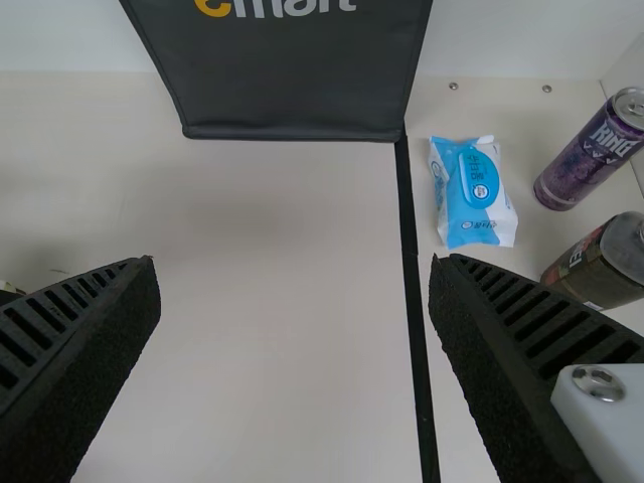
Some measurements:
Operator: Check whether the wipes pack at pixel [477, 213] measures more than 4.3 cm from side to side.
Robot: yes
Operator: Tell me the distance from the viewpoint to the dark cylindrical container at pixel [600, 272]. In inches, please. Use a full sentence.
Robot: Seen from the camera, the dark cylindrical container at pixel [600, 272] lies at a depth of 13.9 in.
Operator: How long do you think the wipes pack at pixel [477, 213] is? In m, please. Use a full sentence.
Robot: Along its longest axis, the wipes pack at pixel [477, 213] measures 0.127 m.
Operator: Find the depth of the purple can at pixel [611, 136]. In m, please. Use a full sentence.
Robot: From where the picture was taken, the purple can at pixel [611, 136] is about 0.379 m away.
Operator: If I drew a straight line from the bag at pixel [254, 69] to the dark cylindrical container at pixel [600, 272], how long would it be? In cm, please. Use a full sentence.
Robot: The vector from the bag at pixel [254, 69] to the dark cylindrical container at pixel [600, 272] has a length of 40.3 cm.
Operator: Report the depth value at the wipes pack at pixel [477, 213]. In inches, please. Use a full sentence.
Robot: The camera is separated from the wipes pack at pixel [477, 213] by 17.3 in.
